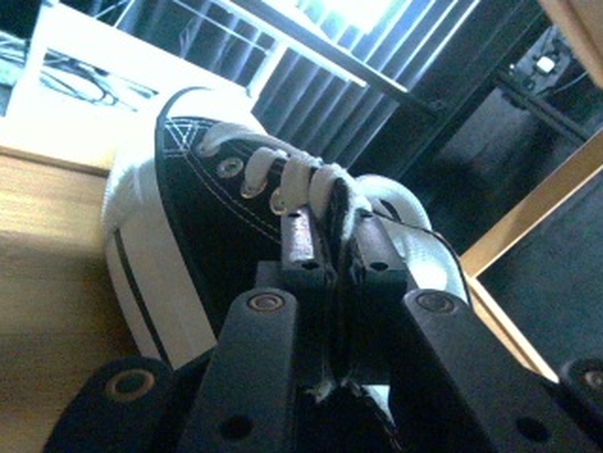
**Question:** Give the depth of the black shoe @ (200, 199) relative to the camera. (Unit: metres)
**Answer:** Estimated at 0.136 m.

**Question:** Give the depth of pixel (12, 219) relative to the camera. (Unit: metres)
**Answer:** Estimated at 0.141 m.

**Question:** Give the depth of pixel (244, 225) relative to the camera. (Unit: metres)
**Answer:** Estimated at 0.132 m.

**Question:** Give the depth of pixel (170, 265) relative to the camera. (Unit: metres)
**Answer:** Estimated at 0.117 m.

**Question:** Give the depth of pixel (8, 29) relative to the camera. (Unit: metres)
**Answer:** Estimated at 1.397 m.

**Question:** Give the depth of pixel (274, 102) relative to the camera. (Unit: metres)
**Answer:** Estimated at 2.086 m.

